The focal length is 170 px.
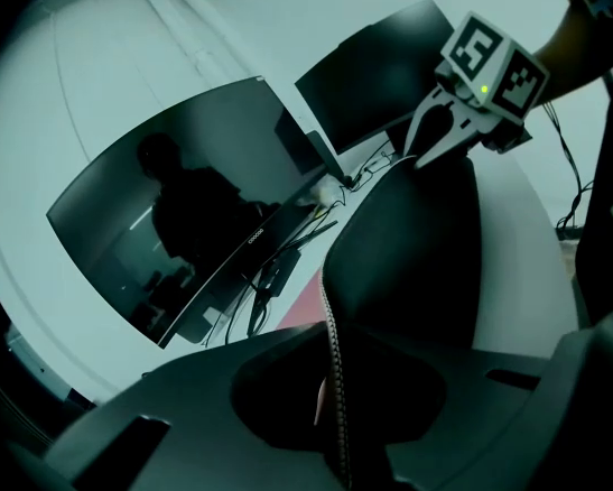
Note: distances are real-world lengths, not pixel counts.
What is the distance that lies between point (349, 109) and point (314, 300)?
589 millimetres

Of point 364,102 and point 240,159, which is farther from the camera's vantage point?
point 364,102

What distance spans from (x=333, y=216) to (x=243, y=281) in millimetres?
313

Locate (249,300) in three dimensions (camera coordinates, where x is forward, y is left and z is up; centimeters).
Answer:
(40.1, 14.1, -13.5)

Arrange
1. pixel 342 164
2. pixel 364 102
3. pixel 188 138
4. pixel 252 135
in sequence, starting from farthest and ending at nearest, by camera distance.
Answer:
pixel 342 164 → pixel 364 102 → pixel 252 135 → pixel 188 138

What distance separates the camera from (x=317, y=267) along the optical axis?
13.42 inches

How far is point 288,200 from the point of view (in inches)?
16.72

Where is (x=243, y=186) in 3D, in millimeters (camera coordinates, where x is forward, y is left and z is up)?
(362, 142, 130)

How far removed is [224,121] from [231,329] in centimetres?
47.8

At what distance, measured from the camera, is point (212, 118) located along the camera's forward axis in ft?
1.020

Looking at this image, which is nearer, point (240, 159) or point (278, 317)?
point (278, 317)

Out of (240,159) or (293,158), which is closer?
(240,159)

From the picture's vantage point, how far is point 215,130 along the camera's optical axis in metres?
0.318

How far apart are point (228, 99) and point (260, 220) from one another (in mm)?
316

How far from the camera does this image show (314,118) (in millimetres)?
626

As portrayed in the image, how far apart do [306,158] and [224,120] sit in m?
0.234

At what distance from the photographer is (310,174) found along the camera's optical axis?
1.517ft

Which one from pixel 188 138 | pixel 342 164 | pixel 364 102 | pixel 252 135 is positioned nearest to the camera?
pixel 188 138

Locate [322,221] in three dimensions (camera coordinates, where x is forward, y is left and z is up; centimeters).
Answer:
(50.0, -4.6, 7.2)

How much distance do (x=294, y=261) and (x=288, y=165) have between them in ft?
0.822

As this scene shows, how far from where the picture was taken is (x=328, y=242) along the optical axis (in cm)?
39.0

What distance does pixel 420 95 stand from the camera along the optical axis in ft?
1.055

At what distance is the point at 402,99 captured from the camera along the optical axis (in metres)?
0.355
